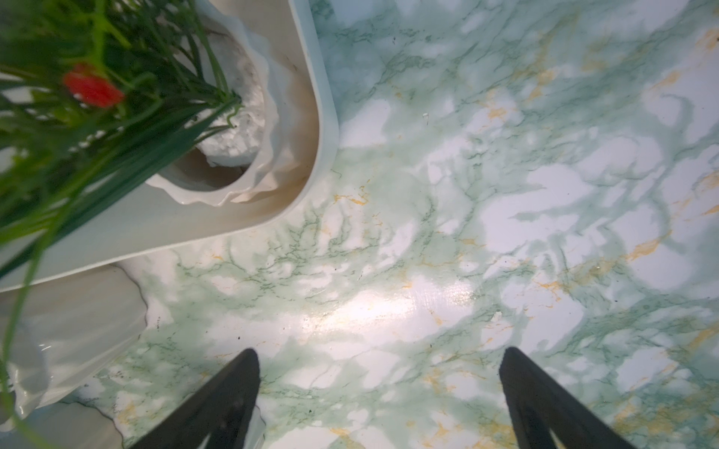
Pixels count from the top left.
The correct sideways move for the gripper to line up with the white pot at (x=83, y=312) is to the left.
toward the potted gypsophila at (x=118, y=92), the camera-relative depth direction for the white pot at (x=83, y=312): closer
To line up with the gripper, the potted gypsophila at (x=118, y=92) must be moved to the right in this image.
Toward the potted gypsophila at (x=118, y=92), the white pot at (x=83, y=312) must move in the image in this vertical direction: up.
